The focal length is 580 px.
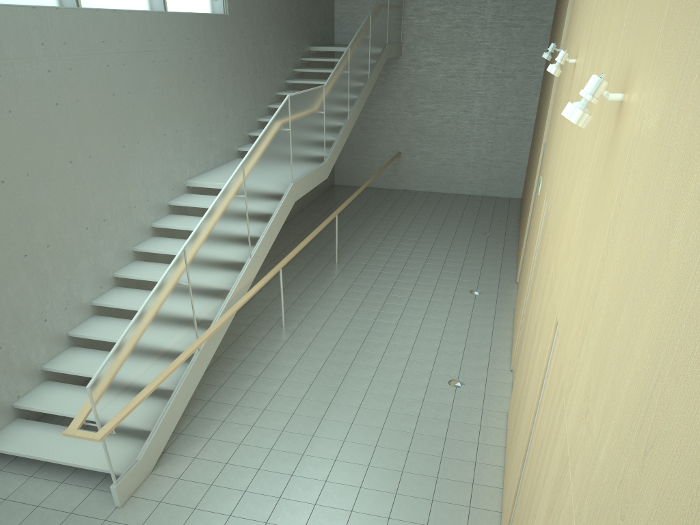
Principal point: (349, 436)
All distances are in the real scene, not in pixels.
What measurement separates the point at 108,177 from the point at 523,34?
33.7 feet

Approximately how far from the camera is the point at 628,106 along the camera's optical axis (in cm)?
216

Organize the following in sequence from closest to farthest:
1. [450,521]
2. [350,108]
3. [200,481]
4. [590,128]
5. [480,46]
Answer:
[590,128] → [450,521] → [200,481] → [350,108] → [480,46]

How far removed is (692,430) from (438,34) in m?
14.6

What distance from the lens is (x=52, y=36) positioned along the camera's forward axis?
5402 millimetres

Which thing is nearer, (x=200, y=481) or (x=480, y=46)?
(x=200, y=481)

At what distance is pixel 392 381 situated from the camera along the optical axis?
675 centimetres

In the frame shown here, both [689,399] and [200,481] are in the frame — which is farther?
[200,481]

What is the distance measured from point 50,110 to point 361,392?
408 cm

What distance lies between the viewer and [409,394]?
6519mm

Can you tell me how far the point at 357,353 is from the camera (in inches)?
288

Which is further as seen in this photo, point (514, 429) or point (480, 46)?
point (480, 46)

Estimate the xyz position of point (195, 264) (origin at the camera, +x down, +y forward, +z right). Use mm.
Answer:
(-1642, 5541, -1477)

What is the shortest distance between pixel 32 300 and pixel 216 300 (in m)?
1.75

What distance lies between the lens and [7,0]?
16.1 feet

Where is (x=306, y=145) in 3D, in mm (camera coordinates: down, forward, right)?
(-4013, 8008, -599)

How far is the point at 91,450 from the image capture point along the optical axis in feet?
17.4

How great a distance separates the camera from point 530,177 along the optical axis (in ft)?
35.1

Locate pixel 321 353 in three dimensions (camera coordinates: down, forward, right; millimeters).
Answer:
(-1035, 7281, -356)

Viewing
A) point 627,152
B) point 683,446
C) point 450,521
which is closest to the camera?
point 683,446

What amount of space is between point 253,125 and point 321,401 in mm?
6134

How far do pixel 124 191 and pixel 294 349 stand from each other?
2680 mm

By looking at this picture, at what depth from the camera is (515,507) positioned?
417 centimetres
